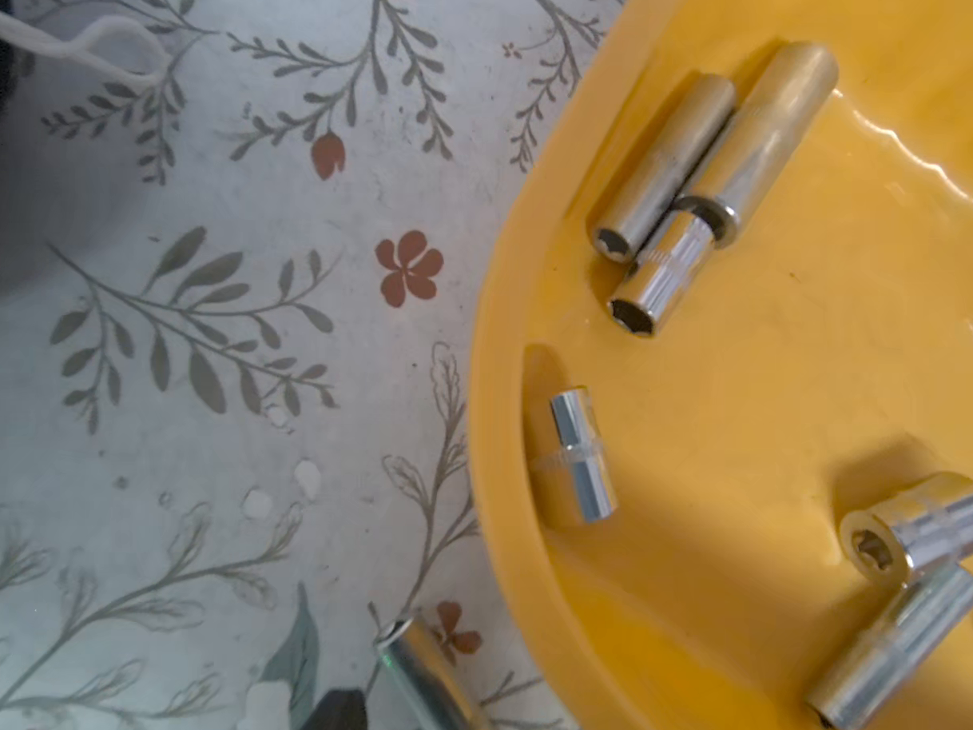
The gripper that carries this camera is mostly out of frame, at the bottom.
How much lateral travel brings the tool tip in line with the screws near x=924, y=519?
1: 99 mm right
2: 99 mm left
1
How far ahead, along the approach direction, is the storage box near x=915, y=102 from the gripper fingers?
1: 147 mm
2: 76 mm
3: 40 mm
2
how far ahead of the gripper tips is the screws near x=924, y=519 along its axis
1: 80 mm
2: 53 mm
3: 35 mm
3
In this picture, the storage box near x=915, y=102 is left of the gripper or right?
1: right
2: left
1
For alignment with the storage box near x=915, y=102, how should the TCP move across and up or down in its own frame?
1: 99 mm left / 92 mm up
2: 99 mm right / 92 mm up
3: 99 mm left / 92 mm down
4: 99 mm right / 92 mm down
2
